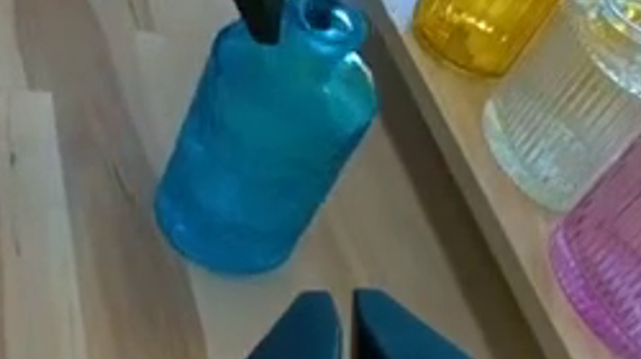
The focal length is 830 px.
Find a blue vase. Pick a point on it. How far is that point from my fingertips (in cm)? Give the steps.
Where the fingertips would meet: pixel (344, 326), depth ≈ 10.9 cm
Blue vase: pixel (280, 116), depth ≈ 27.2 cm
Ahead = object depth − fingertip depth = 27.2 − 10.9 = 16.3 cm
Right of the fingertips ≈ -0.5 cm
Down from the fingertips ≈ -4.1 cm
Distance = √(ahead² + right² + down²) = √(16.3² + (-0.5)² + (-4.1)²) = 16.8 cm
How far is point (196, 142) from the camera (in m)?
0.29
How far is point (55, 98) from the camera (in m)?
0.36
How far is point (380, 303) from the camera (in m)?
0.10
